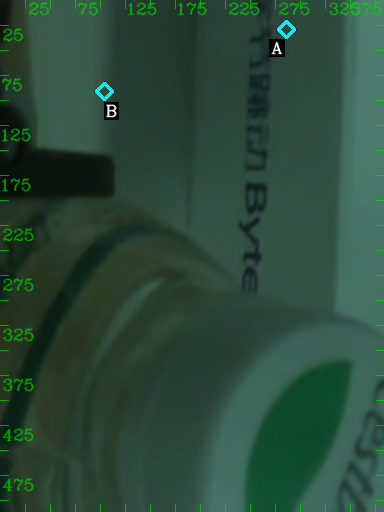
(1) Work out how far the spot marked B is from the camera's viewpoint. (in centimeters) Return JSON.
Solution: {"result_cm": 30.8}
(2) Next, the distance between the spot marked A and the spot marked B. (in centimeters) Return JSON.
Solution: {"result_cm": 5.8}
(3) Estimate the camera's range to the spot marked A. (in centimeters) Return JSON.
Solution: {"result_cm": 27.5}
